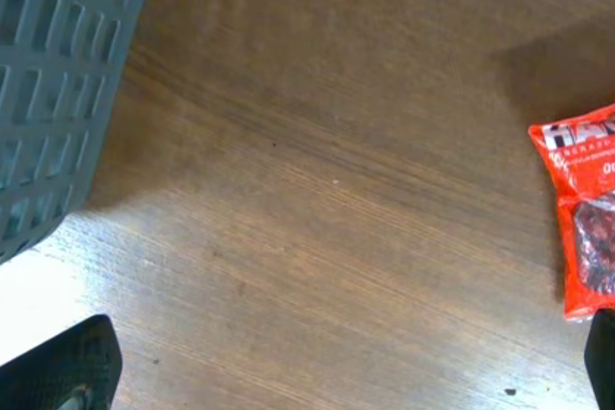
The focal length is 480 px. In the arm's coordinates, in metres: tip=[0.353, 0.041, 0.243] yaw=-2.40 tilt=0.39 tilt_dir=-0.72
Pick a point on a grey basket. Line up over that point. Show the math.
Grey basket: pixel (5, 66)
Where the gripper would land: (371, 192)
Offset right in the picture ≈ -0.164 m
Offset up in the picture ≈ 0.071 m
Picture right, in the arm's axes = (cos(yaw), sin(yaw)) = (cos(-2.40), sin(-2.40)) = (-0.737, -0.675)
Picture up, in the arm's axes = (-sin(yaw), cos(yaw)) = (0.675, -0.737)
Move = offset right · picture right + offset up · picture up = -0.164 · (-0.737, -0.675) + 0.071 · (0.675, -0.737) = (0.169, 0.058) m
Target = tip + move = (0.353, 0.041) + (0.169, 0.058) = (0.522, 0.099) m
Distance to move = √(0.169² + 0.058²) = 0.179 m
Already lined up (within 0.02 m)? 0.179 ≥ 0.02, so no
